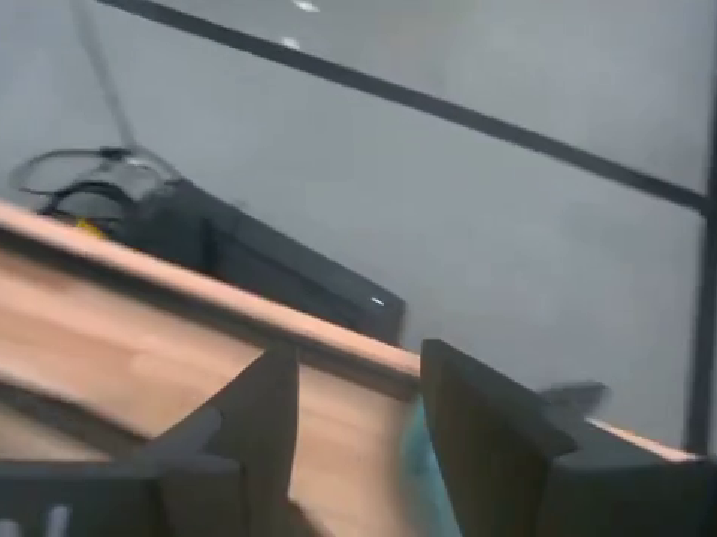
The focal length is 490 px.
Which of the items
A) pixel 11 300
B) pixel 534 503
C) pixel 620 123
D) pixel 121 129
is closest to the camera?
pixel 534 503

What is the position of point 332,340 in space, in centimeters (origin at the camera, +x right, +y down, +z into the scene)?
(-2.3, 6.1, 40.7)

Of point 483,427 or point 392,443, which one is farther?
point 392,443

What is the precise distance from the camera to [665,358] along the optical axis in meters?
1.319

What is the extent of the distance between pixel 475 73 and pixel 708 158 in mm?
790

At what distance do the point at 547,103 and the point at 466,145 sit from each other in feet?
1.113

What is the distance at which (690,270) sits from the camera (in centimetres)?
144.8

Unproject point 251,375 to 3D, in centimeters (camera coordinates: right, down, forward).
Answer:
(-1.9, 1.9, 8.3)

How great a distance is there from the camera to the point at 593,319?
1.344 meters

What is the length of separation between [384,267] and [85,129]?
36.89 inches

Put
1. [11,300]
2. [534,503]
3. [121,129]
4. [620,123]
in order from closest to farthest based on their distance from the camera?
[534,503], [11,300], [121,129], [620,123]

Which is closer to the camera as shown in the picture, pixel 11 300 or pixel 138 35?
pixel 11 300

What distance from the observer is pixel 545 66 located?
1.671 meters

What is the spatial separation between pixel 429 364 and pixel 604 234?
1526 millimetres

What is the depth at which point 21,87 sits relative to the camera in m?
1.344

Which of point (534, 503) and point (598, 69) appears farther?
point (598, 69)

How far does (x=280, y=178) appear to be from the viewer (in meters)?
1.377

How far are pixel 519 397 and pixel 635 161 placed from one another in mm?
1752

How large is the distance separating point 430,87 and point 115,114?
3.192 feet

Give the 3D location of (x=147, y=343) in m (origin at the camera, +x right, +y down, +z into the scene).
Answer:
(-0.178, 0.063, 0.395)

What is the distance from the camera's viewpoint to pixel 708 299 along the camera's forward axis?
1418 millimetres

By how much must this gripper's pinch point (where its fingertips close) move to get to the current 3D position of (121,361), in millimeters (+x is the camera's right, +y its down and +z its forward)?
(-199, 58, 277)

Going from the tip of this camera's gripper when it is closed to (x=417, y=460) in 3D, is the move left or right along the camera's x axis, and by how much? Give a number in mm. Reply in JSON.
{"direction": "right", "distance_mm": 40}

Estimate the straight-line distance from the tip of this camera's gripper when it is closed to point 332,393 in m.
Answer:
0.306

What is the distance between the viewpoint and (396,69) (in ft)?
5.215

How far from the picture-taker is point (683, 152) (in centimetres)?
161.8

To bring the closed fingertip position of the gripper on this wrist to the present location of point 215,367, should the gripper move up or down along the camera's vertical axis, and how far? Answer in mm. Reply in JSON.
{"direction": "down", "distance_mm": 63}
